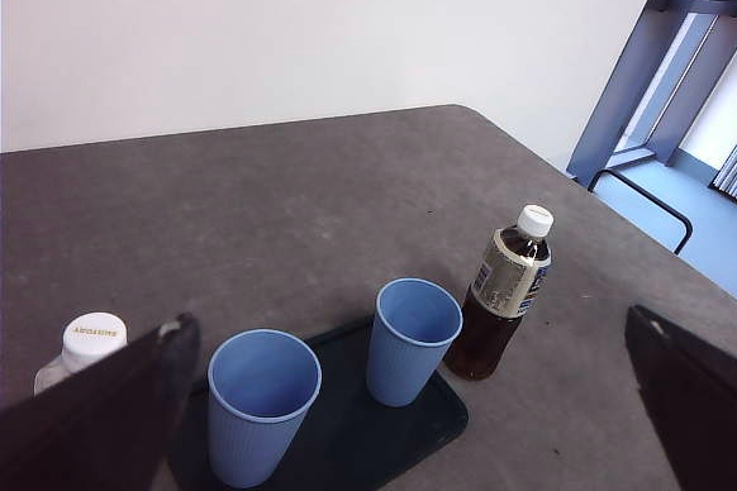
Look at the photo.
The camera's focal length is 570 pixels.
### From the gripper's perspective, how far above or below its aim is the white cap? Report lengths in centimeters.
11.0 down

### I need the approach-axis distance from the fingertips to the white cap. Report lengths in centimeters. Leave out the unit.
15.3

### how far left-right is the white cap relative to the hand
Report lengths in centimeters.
16.9 to the left

